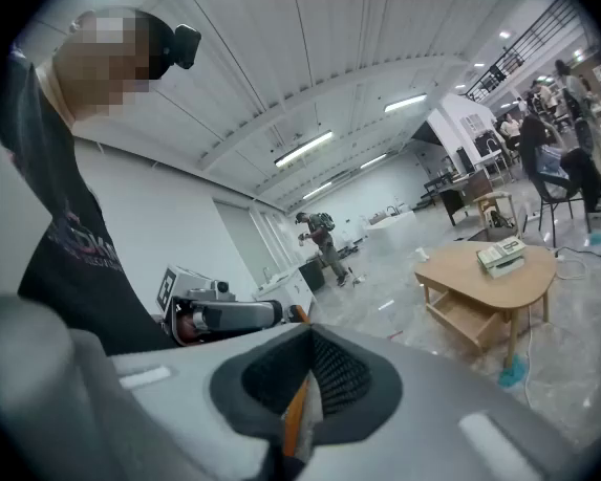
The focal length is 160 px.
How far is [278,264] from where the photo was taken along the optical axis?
386.9 centimetres

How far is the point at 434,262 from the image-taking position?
3.125 ft

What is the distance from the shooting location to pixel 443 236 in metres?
2.16

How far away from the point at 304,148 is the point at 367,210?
289.7cm

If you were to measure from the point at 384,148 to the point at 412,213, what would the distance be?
2.90 m

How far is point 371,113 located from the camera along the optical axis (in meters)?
2.85

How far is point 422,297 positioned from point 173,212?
9.188 ft

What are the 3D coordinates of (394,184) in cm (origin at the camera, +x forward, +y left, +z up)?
(436.8, -294.0, 177.9)

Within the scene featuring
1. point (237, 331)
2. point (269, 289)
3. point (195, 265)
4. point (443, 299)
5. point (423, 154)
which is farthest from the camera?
point (423, 154)

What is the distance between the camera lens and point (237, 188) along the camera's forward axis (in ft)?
10.20

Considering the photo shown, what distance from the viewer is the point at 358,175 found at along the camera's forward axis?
4.59 meters

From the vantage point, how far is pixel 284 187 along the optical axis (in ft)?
14.76

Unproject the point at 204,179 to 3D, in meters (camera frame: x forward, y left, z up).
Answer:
(2.378, 1.621, 1.019)

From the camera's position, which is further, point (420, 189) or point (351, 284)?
point (420, 189)

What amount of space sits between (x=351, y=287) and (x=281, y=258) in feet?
6.40

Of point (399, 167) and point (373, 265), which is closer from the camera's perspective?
point (373, 265)

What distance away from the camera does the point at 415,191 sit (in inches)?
166.22

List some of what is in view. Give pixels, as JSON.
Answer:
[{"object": "distant coffee table", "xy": [463, 275]}]
